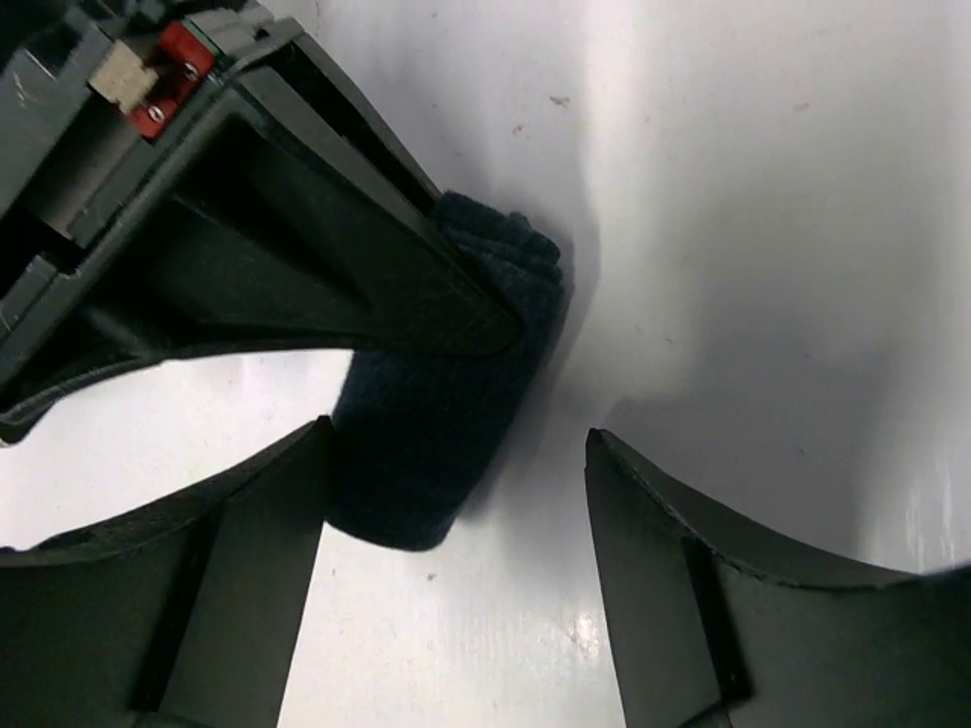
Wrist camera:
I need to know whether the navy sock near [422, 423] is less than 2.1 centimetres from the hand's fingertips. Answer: Yes
